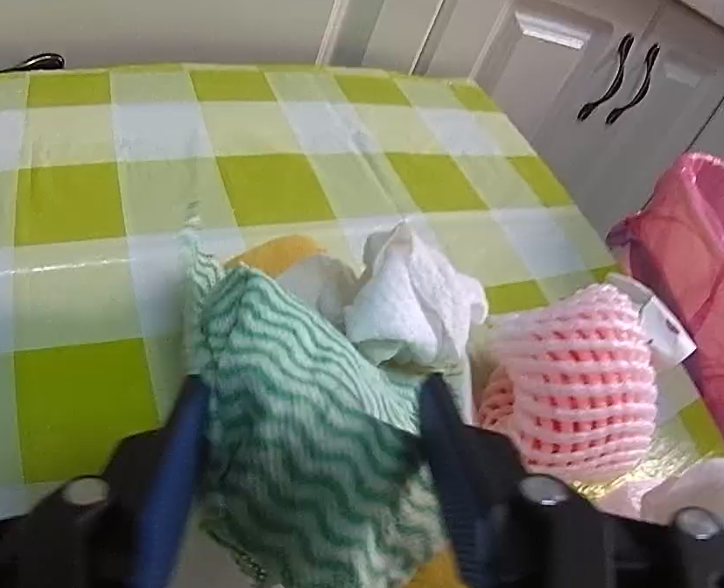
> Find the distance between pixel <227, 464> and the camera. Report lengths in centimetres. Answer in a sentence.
Measured from the camera, pixel <227, 464> is 10.8 cm away.
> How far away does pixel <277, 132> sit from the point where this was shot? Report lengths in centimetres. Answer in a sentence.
Pixel <277, 132> lies at roughly 32.7 cm from the camera.
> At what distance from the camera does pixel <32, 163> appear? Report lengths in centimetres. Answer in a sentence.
The z-distance from the camera to pixel <32, 163> is 24.7 cm.
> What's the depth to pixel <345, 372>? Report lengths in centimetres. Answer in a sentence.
Looking through the camera, pixel <345, 372> is about 12.3 cm away.
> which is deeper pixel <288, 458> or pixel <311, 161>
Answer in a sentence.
Of pixel <288, 458> and pixel <311, 161>, the one sitting further away is pixel <311, 161>.
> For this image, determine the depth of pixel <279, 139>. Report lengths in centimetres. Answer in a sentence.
Pixel <279, 139> sits 32.2 cm from the camera.
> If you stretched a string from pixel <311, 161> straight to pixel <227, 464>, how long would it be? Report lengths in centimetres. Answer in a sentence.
Going straight from pixel <311, 161> to pixel <227, 464> covers 24.1 cm.
